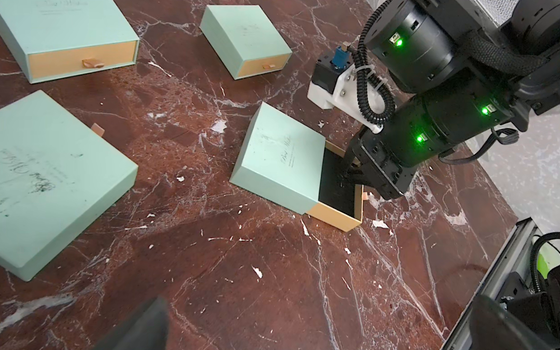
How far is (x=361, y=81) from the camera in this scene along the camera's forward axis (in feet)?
0.907

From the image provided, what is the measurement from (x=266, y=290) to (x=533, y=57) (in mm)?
279

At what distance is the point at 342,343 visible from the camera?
1.038 feet

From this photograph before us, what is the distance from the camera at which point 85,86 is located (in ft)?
1.025

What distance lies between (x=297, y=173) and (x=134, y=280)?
0.171m

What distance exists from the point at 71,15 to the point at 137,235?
0.661 feet

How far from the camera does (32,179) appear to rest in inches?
9.07

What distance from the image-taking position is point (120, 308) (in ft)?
0.830

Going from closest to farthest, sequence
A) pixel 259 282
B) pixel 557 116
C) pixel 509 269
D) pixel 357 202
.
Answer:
1. pixel 259 282
2. pixel 357 202
3. pixel 509 269
4. pixel 557 116

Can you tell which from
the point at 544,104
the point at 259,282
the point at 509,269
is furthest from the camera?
the point at 509,269

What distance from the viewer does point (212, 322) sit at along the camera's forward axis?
0.901 feet

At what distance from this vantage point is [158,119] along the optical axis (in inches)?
13.07

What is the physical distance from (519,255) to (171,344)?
0.601 meters

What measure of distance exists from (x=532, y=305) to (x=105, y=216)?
1.732 ft

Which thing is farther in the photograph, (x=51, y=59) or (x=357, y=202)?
(x=357, y=202)

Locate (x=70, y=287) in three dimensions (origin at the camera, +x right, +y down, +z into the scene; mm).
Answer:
(-146, 72, 246)

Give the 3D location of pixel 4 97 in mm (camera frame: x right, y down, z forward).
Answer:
(-225, -62, 278)

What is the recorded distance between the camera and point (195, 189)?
1.041 ft

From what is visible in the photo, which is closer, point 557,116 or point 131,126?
point 131,126

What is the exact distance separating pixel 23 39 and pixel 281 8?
389 mm

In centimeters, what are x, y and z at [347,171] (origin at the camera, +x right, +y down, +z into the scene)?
(8.7, -0.5, 37.8)

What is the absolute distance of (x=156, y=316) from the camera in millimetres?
99

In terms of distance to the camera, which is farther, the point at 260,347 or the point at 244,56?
the point at 244,56
